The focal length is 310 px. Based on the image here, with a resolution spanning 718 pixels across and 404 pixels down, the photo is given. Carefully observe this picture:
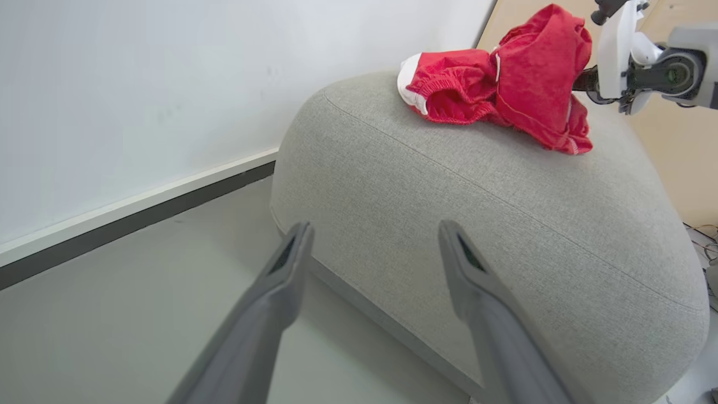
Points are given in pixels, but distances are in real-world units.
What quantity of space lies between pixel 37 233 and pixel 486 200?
588 mm

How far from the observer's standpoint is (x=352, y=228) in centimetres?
40.4

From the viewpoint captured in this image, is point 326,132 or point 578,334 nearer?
point 578,334

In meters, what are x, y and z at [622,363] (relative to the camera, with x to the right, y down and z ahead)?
(0.260, 0.160, 0.286)

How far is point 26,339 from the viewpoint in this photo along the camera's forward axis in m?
0.38

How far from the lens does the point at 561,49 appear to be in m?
0.33

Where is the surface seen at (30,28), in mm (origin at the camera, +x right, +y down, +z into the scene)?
(-344, -182, 312)

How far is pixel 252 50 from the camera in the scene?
0.55 m

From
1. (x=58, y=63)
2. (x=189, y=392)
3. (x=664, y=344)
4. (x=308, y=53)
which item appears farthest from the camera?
(x=308, y=53)

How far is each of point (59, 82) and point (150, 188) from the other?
8.41 inches

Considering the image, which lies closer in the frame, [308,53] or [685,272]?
[685,272]

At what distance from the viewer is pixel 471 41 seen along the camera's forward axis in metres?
1.39

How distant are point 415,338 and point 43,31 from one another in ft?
1.87

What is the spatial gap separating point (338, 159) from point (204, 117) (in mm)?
308

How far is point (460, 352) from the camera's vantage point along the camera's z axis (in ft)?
1.25

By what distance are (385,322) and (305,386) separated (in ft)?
0.47

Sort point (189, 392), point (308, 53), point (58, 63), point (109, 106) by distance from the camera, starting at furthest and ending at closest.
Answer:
1. point (308, 53)
2. point (109, 106)
3. point (58, 63)
4. point (189, 392)

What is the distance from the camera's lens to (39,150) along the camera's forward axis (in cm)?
37.6

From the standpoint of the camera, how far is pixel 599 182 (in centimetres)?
35.7

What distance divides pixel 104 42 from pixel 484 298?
0.50 metres

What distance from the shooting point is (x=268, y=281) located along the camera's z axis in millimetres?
82

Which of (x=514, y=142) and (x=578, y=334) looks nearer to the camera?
(x=578, y=334)

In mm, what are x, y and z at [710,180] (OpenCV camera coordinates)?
(1467, -89, 1181)
